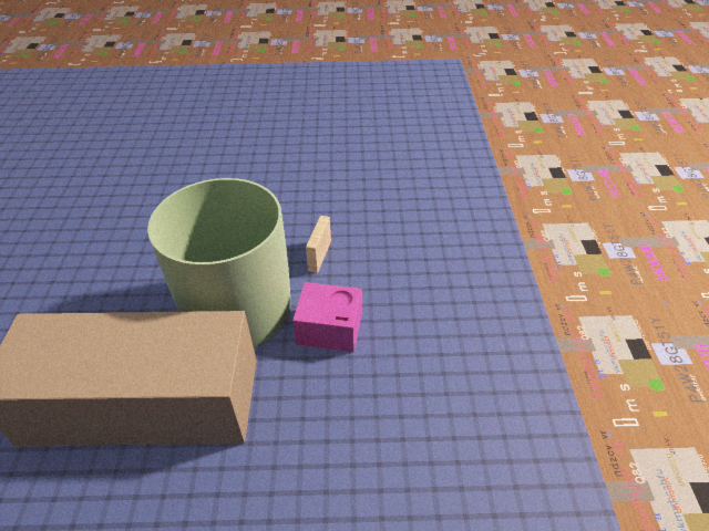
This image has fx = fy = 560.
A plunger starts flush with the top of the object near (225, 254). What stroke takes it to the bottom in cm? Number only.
14
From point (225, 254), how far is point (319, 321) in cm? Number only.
17
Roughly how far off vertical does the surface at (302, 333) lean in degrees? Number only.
0
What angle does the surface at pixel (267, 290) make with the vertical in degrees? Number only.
1
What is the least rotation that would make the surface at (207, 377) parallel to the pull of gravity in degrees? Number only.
90
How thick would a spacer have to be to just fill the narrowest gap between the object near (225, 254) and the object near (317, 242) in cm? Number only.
4
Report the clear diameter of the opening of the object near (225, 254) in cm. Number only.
13
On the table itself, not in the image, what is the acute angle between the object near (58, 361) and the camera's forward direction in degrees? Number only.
90
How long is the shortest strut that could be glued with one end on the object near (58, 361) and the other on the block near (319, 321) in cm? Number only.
5
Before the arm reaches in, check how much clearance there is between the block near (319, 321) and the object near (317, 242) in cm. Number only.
6
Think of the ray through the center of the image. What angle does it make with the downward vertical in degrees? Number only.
45
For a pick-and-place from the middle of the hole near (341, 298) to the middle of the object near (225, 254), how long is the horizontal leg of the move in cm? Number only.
13
